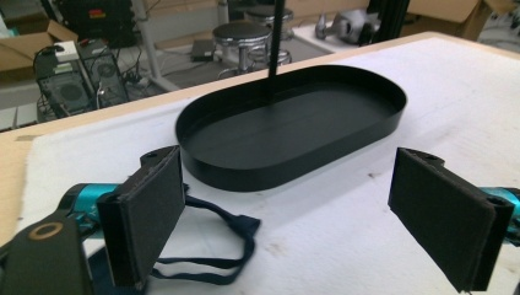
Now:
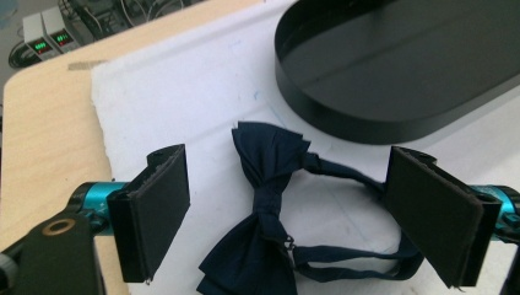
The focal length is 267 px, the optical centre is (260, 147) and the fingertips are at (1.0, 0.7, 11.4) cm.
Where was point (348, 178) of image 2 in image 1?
[206, 209]
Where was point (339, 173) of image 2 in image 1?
[199, 205]
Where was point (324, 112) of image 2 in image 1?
[207, 169]
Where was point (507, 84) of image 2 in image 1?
[340, 145]
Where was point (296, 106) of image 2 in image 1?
[189, 166]
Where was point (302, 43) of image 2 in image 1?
[209, 125]
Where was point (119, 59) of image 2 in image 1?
[62, 131]
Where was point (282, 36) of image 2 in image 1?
[189, 119]
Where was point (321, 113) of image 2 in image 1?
[205, 170]
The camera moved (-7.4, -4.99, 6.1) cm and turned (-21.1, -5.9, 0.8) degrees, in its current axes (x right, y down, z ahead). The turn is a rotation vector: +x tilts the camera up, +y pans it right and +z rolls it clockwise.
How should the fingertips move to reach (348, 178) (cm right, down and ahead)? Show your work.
Match in image 1: (206, 209)
Lens distortion: small
Corrected for the turn = (206, 209) rotated by (21.1, 5.9, -0.8) degrees = (235, 110)
Parallax in x = 235 - 348 = -113 px
Pixels from centre = 235 - 260 = -25 px
Depth = (focal length * move right - pixels from centre * move ahead) / parallax = (267 * (-7.4) - (-25) * 6.1) / (-113) = (-1975.8 - (-152.5)) / (-113) = -1823.3 / (-113) = 16.1 cm
Right of the camera = (x - centre x) * depth / focal length = (348 - 260) * 16.1 / 267 = 5.3 cm
Down from the camera = (y - centre y) * depth / focal length = (178 - 147) * 16.1 / 267 = 1.9 cm
Offset = (right, down, depth) - fingertips = (5.3, 1.9, 16.1) - (1.0, 0.7, 11.4) = (4.3, 1.2, 4.7) cm
Between the fingers? no
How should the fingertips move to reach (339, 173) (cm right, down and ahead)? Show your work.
Match in image 1: (199, 205)
Lens distortion: small
Corrected for the turn = (199, 205) rotated by (21.1, 5.9, -0.8) degrees = (228, 106)
Parallax in x = 228 - 339 = -111 px
Pixels from centre = 228 - 260 = -32 px
Depth = (focal length * move right - pixels from centre * move ahead) / parallax = (267 * (-7.4) - (-32) * 6.1) / (-111) = (-1975.8 - (-195.2)) / (-111) = -1780.6 / (-111) = 16.0 cm
Right of the camera = (x - centre x) * depth / focal length = (339 - 260) * 16.0 / 267 = 4.7 cm
Down from the camera = (y - centre y) * depth / focal length = (173 - 147) * 16.0 / 267 = 1.6 cm
Offset = (right, down, depth) - fingertips = (4.7, 1.6, 16.0) - (1.0, 0.7, 11.4) = (3.7, 0.9, 4.6) cm
Between the fingers? no
